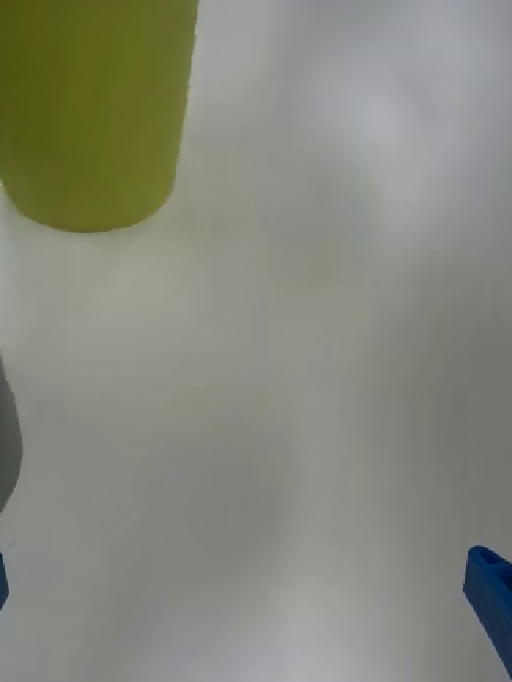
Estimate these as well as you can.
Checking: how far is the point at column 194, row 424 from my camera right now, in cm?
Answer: 45.4
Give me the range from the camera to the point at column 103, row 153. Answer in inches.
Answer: 18.3
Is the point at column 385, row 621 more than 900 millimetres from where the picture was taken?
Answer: no
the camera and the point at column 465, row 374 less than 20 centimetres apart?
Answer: no
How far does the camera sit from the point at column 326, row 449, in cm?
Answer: 45.5
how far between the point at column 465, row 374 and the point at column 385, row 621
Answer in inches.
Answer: 8.4
